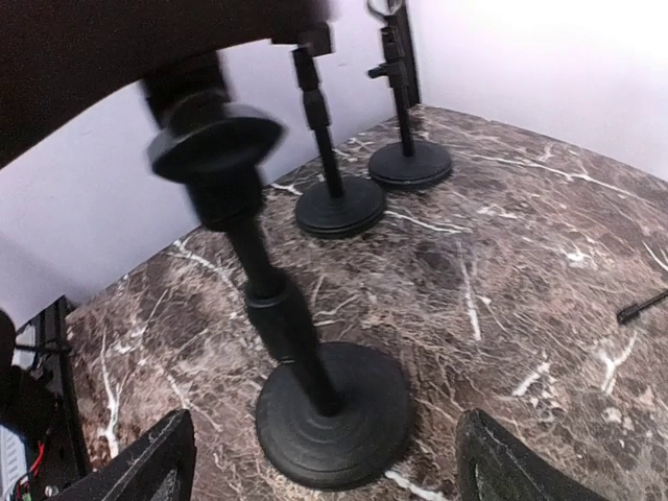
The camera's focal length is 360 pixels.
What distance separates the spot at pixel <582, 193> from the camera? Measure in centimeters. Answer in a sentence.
The camera sees the spot at pixel <582, 193> at a depth of 34.8cm.
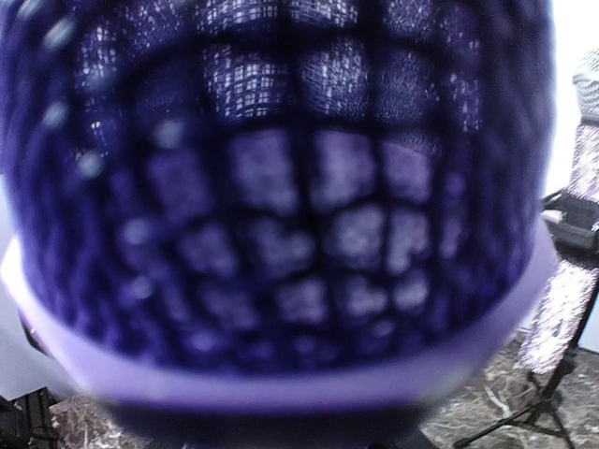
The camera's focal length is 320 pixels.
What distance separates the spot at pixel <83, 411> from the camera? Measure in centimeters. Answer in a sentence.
The camera sees the spot at pixel <83, 411> at a depth of 37.8cm.
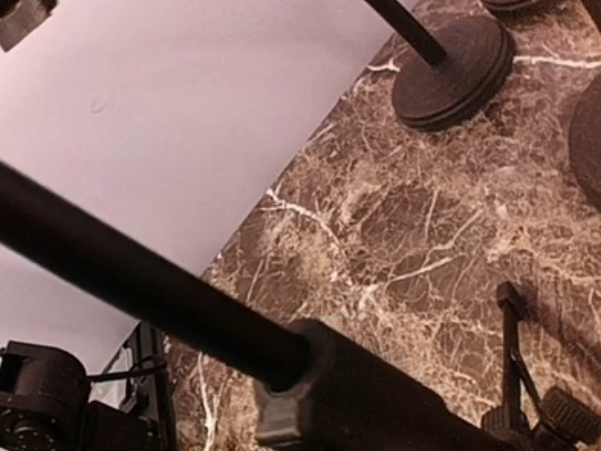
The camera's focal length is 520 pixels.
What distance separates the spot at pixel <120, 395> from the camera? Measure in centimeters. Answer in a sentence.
The camera sees the spot at pixel <120, 395> at a depth of 52.2cm.
